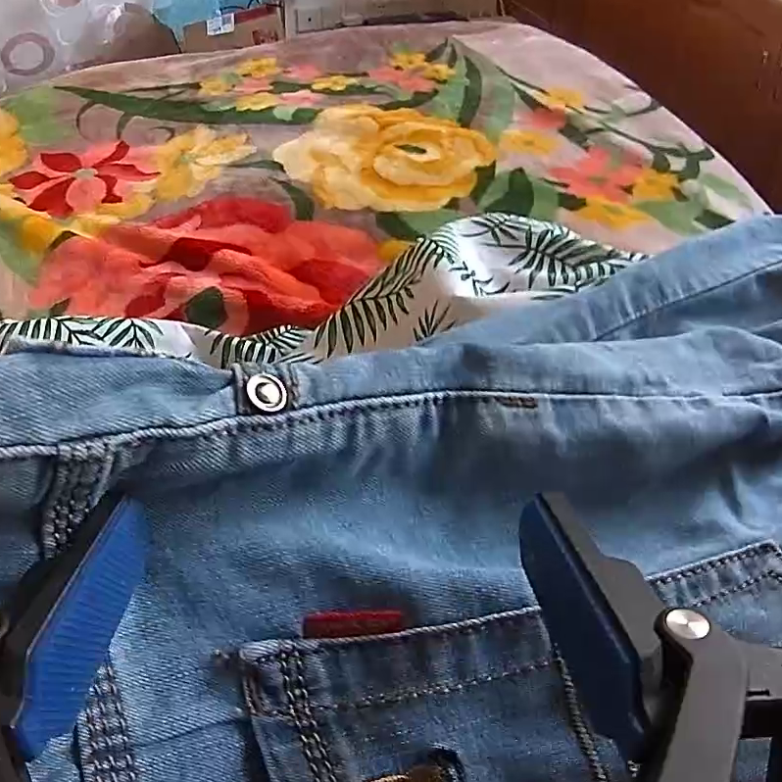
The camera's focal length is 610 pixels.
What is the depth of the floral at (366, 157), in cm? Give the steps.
Physical span ≈ 29.6 cm
Edges: (273, 152), (489, 165)
Span in the image = sqrt((489 - 273)^2 + (165 - 152)^2) = 216 px
Depth = focal length * physical span / span in the image = 610 * 29.6 / 216 = 83.6 cm
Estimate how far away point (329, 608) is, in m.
0.154
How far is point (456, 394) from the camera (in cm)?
16.7
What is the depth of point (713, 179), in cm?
75.3
